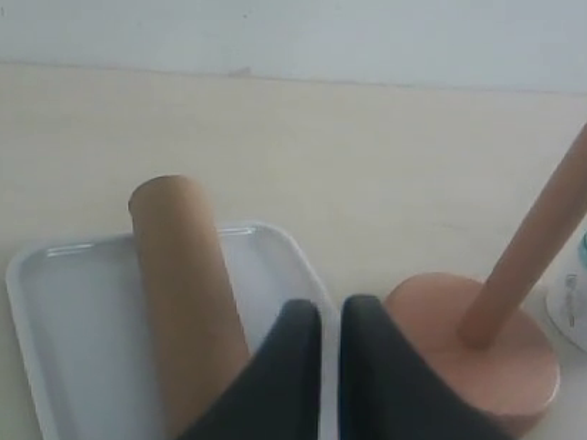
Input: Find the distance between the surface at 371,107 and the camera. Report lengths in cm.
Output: 75.2
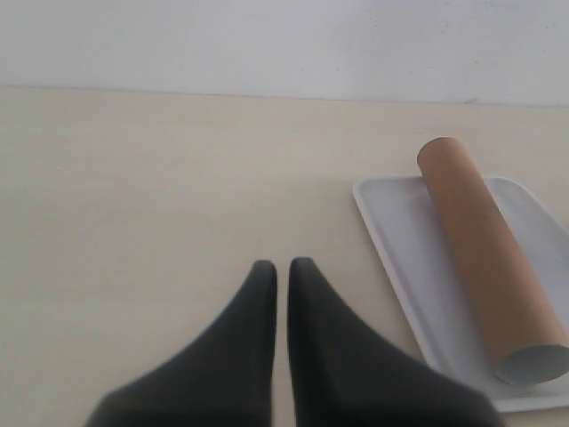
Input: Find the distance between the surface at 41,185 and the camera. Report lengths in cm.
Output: 44.3
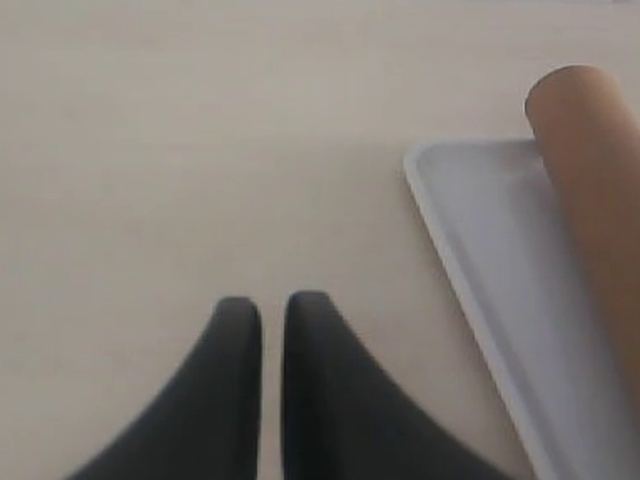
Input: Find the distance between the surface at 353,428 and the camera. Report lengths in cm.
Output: 8.1
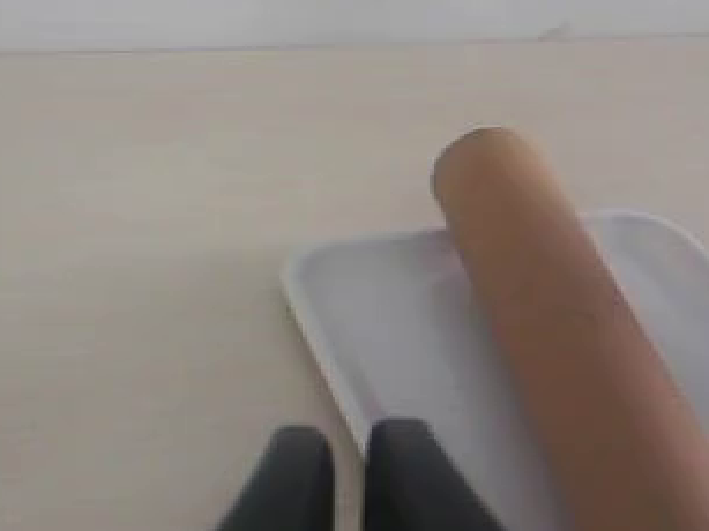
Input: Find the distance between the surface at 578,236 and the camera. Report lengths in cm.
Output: 43.0
